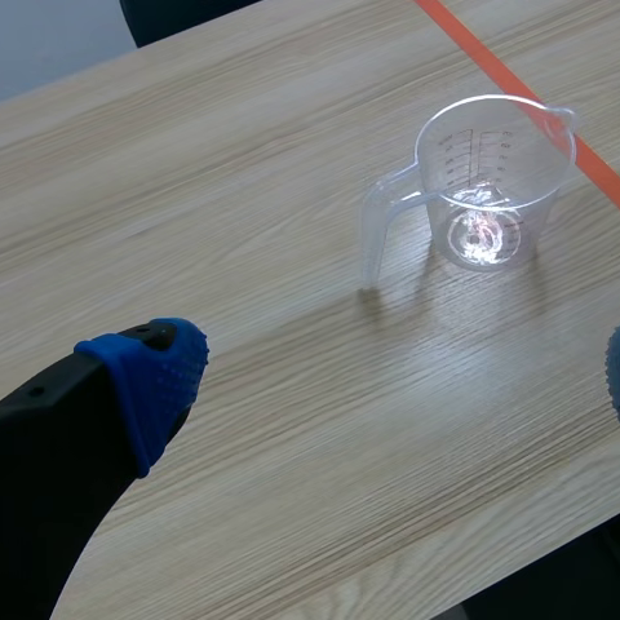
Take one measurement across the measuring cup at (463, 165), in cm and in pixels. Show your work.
Actual size ≈ 11.0 cm
Edge pixels: (455, 103), (478, 271)
Size in the image = √((478 - 455)² + (271 - 103)²) = 170 px
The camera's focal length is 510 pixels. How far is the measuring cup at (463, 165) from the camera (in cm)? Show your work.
Depth = focal length · actual size / size in the image = 510 · 11.0 / 170 = 33.0 cm
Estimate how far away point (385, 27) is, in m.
0.506
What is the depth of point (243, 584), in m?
0.282
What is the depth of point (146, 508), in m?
0.308
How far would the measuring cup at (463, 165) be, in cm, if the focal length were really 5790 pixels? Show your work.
Depth = focal length · actual size / size in the image = 5790 · 11.0 / 170 = 374.6 cm
